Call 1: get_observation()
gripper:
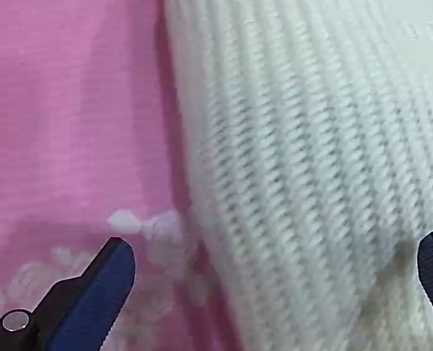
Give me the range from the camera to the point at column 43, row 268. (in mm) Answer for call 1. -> around 144 millimeters
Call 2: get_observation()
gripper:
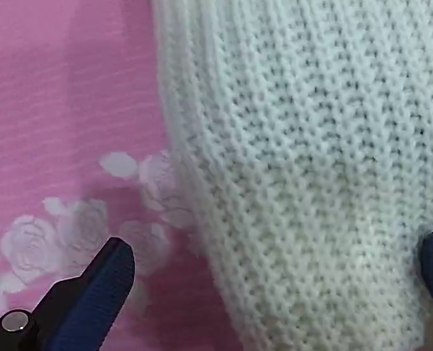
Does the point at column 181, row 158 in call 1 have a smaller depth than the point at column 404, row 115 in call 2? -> no
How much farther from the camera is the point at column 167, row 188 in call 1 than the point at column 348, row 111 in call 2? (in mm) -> 73 millimeters
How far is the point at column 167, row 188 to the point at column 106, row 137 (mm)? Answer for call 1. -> around 37 millimeters
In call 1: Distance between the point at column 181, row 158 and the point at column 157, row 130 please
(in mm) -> around 18 millimeters
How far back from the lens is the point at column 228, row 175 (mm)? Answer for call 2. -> around 100 millimeters
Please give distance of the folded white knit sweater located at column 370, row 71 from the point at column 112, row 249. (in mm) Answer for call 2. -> around 84 millimeters
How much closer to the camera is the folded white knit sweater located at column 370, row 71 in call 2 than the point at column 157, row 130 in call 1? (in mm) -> 85 millimeters
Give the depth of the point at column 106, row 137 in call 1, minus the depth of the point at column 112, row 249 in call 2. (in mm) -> 67 millimeters
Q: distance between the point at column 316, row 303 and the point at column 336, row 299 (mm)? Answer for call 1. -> around 7 millimeters
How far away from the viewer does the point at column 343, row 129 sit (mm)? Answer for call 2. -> around 95 millimeters
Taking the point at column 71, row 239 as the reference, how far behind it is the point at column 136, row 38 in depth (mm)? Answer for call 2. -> around 27 millimeters
